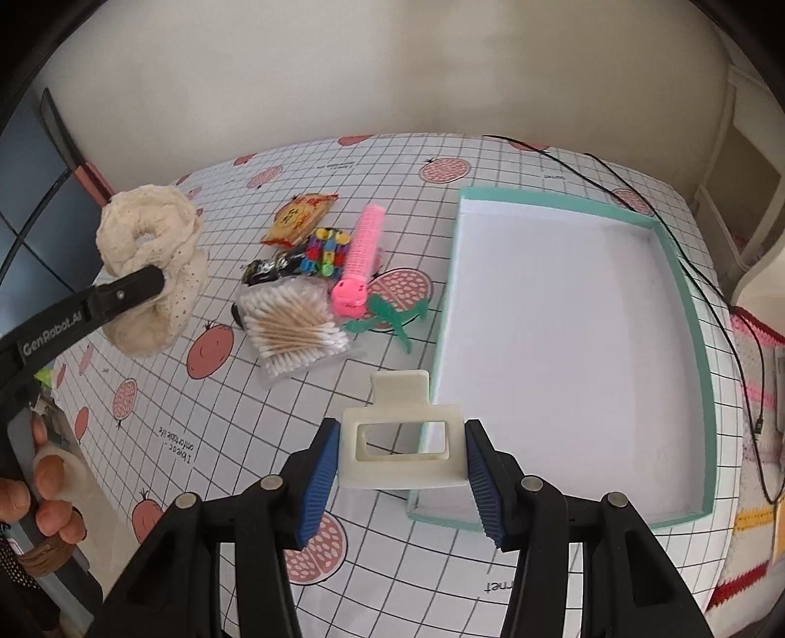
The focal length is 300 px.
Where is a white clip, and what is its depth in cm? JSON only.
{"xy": [402, 393], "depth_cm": 12.7}
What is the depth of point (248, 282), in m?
0.268
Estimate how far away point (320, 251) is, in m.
0.245
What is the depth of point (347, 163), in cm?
39.5
